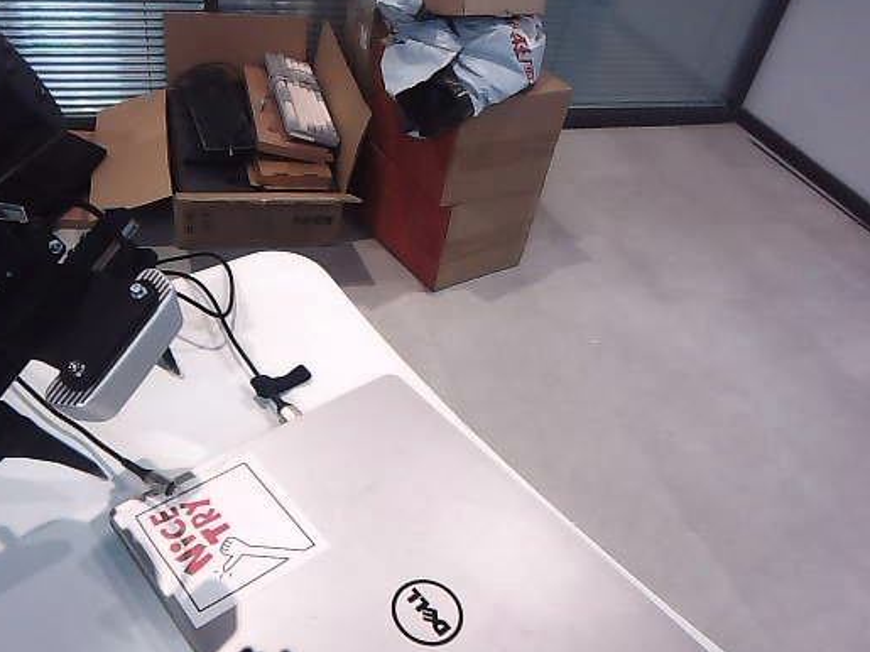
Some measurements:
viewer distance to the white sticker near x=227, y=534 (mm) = 455
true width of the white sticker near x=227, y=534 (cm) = 8.8
